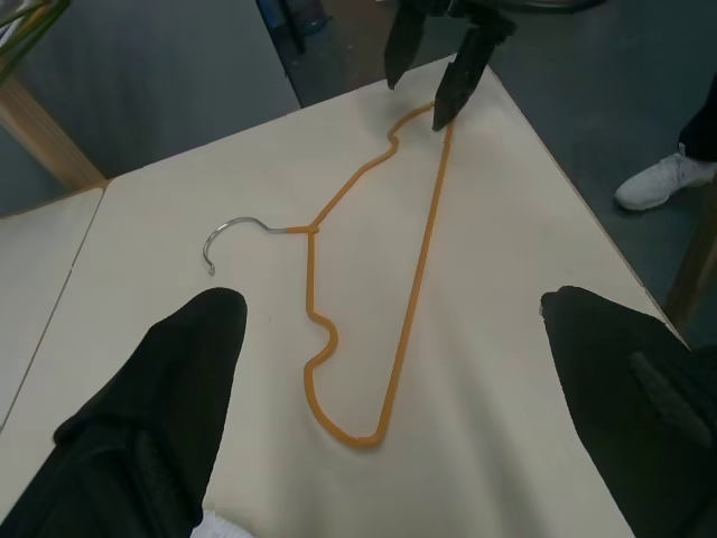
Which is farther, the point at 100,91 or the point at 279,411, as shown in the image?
the point at 100,91

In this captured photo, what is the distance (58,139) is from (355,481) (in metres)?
0.505

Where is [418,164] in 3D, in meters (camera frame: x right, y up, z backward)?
(0.044, 0.078, -0.318)

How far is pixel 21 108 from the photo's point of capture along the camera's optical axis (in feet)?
1.437

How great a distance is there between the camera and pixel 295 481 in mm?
198

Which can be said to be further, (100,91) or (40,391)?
(100,91)

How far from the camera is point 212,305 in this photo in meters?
0.090

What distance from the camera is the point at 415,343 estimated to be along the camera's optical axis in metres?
0.225

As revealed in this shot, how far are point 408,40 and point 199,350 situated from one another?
29.8 centimetres

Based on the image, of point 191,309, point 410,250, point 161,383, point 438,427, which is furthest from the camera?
point 410,250

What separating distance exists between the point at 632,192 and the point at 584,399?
4.006 ft

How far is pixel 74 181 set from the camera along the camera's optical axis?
504 mm

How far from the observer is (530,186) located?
0.272m

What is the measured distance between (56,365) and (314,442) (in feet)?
0.697

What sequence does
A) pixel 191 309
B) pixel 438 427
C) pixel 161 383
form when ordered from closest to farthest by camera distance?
pixel 161 383 < pixel 191 309 < pixel 438 427

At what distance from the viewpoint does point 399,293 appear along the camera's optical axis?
0.249 meters

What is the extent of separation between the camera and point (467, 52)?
288mm

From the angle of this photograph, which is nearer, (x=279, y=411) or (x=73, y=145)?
(x=279, y=411)

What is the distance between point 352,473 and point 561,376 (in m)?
0.126

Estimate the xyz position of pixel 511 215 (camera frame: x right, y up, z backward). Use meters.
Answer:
(0.092, 0.033, -0.261)

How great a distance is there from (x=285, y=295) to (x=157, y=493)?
215 mm

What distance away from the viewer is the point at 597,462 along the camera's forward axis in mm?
80

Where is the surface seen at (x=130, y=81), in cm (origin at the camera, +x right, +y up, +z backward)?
(-29.7, 25.0, -57.2)
